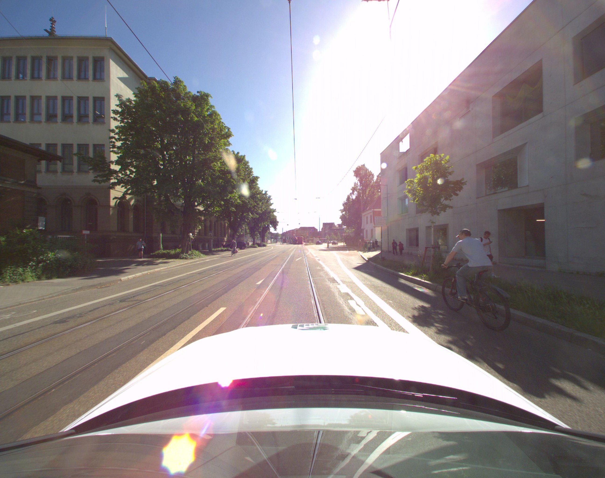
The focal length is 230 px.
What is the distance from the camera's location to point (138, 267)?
14.4 metres

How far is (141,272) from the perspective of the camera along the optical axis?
1244 centimetres

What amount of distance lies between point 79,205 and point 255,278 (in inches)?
870

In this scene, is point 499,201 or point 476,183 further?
point 476,183

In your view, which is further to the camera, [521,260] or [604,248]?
[521,260]

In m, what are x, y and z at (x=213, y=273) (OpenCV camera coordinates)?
(-4.47, 1.71, 10.91)

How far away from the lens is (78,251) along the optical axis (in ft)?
41.9

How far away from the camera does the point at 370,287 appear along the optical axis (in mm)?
7440

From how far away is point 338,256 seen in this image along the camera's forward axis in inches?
907

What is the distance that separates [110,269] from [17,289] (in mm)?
5632

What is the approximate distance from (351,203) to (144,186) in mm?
59211

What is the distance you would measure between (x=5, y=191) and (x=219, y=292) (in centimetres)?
1689

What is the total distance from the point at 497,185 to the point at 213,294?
1854 centimetres

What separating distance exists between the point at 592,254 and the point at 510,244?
415 centimetres

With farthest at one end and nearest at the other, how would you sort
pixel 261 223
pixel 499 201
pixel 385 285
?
pixel 261 223
pixel 499 201
pixel 385 285

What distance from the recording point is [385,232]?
30322 millimetres

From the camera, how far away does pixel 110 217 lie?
813 inches

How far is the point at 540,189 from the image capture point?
10.5 metres

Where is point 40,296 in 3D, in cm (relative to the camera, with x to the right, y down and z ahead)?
(-854, 187, 725)

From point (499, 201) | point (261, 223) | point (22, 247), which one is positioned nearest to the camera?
point (22, 247)

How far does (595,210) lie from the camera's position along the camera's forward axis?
8538 mm

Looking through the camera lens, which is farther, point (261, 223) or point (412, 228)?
point (261, 223)

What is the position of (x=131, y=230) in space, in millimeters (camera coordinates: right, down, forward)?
(-17931, -724, 23100)
